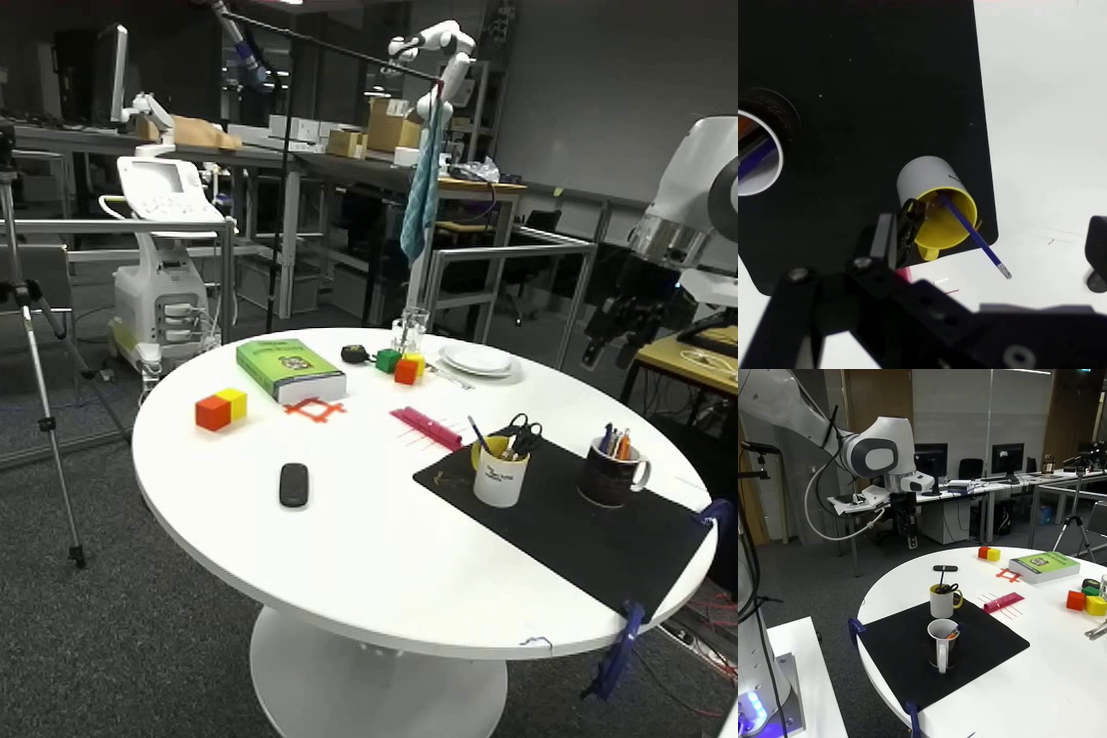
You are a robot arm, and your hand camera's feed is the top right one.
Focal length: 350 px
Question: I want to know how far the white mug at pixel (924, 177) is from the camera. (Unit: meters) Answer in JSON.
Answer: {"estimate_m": 0.401}

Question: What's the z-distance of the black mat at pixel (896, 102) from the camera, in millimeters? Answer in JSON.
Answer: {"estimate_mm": 424}

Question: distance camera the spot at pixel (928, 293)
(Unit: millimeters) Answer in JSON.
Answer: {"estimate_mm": 94}

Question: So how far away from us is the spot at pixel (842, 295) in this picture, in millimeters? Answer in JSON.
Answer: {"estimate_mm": 109}

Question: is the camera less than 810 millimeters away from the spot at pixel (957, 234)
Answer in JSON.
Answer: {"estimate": true}

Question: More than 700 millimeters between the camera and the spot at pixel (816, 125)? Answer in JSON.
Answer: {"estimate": false}

